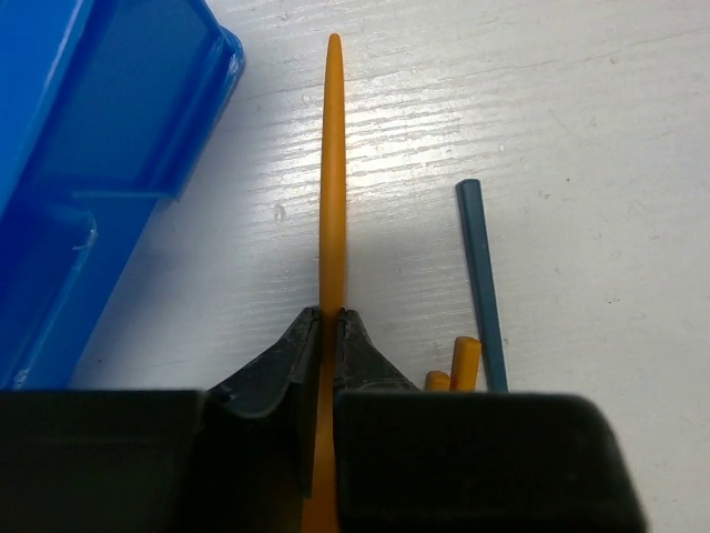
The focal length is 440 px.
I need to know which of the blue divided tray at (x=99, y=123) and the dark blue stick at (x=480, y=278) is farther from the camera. dark blue stick
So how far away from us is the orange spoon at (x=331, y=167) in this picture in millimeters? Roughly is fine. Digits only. 144
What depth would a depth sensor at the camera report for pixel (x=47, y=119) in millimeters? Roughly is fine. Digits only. 67
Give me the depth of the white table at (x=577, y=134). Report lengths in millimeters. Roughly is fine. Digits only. 145
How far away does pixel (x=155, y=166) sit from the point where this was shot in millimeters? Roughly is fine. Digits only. 126
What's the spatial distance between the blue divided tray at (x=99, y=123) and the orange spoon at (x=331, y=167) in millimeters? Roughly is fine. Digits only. 72
